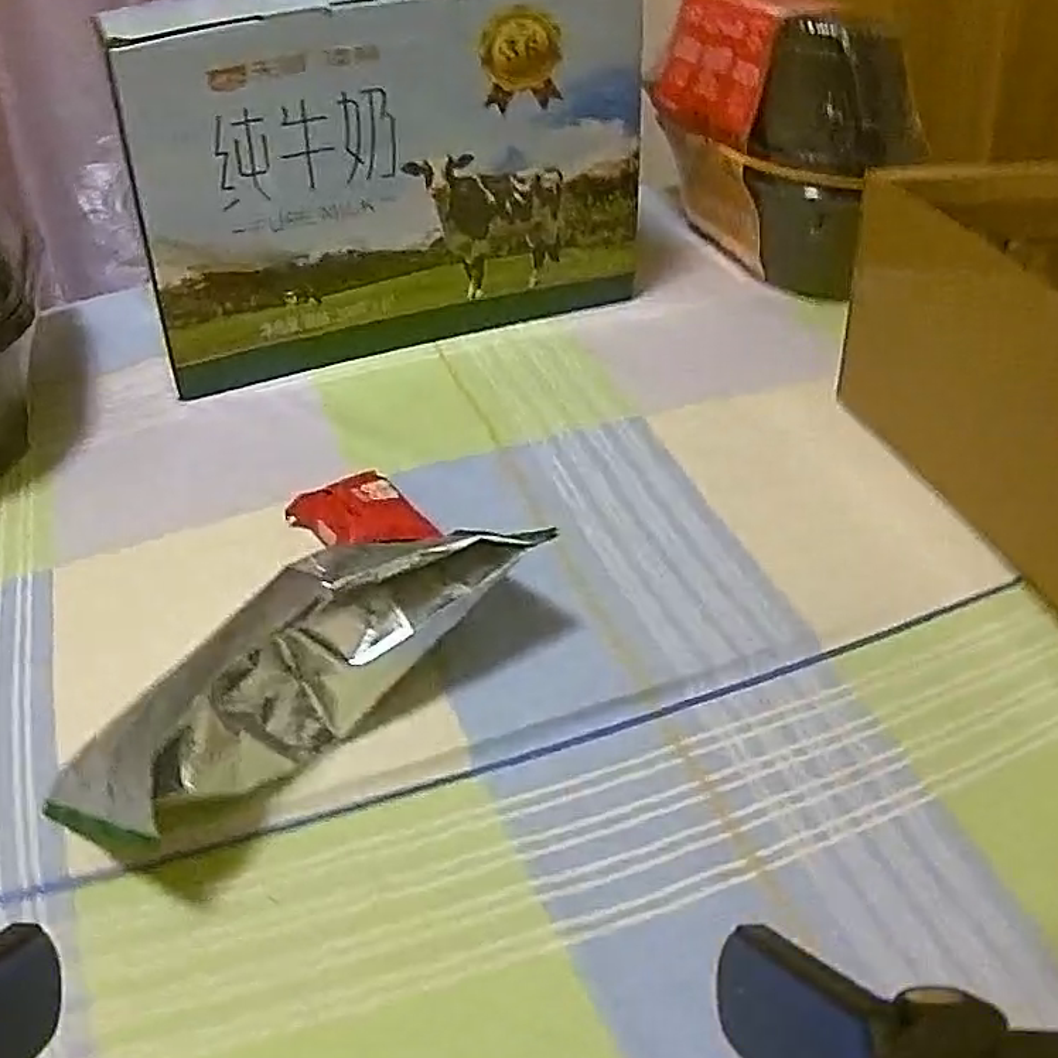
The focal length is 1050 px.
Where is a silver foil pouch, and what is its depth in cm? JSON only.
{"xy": [307, 658], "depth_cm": 35.5}
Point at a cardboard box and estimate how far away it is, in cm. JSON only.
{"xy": [369, 160], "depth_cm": 48.5}
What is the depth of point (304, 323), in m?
0.54
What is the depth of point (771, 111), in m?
0.53
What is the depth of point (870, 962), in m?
0.30
